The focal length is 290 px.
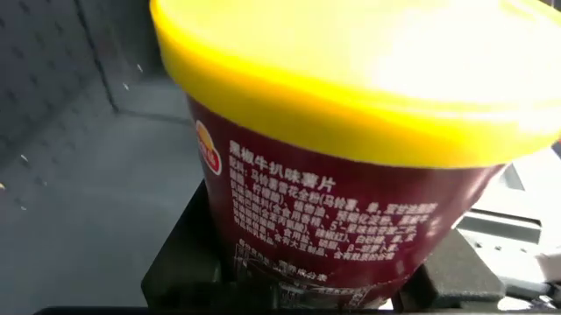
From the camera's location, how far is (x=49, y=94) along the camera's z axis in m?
0.255

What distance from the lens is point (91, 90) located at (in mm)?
304

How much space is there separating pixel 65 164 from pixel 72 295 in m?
0.136

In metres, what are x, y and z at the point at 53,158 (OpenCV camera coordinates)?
(-0.213, -0.002, 0.266)

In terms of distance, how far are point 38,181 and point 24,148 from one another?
0.107ft

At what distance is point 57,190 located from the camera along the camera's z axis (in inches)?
10.08

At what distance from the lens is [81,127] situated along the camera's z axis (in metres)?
0.297

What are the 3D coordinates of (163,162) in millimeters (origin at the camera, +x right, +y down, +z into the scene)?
(-122, 1, 299)

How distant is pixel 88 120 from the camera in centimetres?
30.5

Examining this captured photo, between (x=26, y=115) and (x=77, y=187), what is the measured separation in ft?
0.233

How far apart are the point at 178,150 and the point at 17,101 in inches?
5.39

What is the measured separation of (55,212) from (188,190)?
110 mm

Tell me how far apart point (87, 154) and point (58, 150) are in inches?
0.94

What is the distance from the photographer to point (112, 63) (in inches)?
13.05

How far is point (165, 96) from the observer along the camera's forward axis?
369 mm

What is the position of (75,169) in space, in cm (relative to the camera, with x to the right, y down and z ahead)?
(-19.7, 0.8, 27.4)

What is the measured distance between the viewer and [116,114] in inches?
13.21

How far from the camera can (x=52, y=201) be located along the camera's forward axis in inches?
9.71
